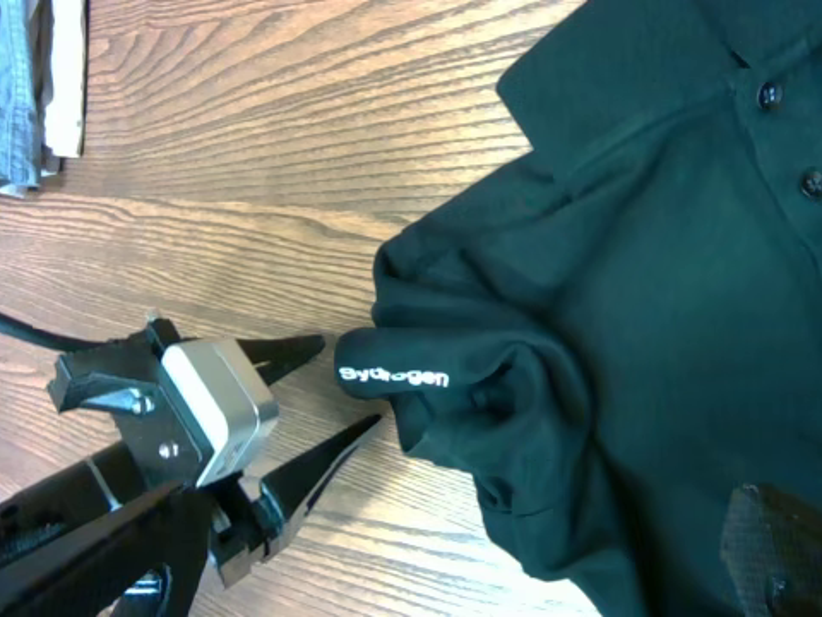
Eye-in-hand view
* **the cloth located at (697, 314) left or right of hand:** right
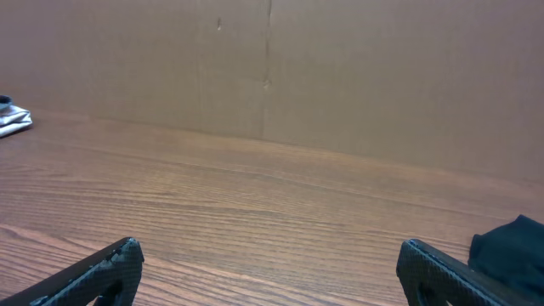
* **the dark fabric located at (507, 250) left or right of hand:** right
